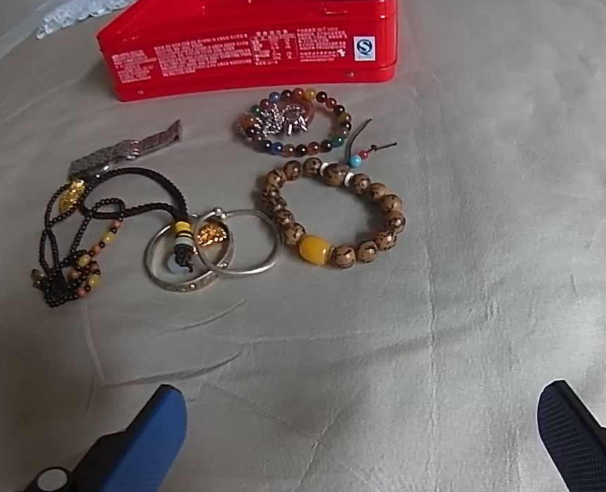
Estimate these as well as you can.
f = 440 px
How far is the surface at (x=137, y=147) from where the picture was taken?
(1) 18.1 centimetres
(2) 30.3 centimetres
2
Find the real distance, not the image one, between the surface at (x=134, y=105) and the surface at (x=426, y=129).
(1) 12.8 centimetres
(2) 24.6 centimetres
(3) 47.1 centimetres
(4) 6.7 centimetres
2
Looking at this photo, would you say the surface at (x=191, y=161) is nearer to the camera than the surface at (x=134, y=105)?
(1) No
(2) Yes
2
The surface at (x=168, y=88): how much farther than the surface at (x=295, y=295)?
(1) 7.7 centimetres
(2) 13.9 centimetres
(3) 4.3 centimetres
2
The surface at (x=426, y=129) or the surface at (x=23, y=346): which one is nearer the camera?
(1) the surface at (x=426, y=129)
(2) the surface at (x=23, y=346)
2
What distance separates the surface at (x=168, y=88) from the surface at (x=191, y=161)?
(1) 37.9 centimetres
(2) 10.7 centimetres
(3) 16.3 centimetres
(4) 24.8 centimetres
2
